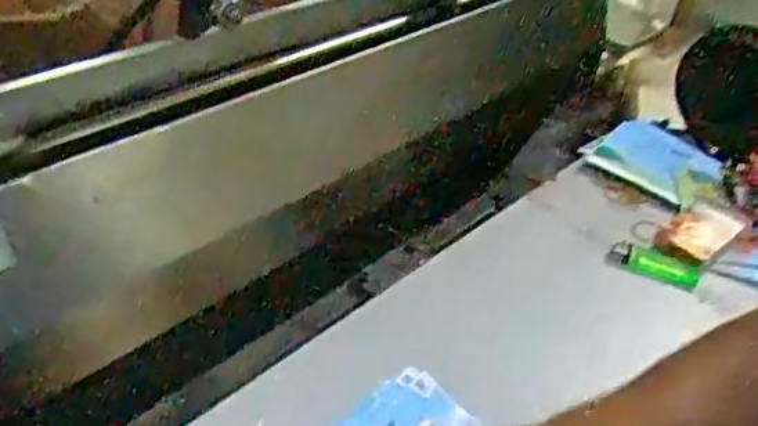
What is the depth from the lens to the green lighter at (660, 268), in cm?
74.4
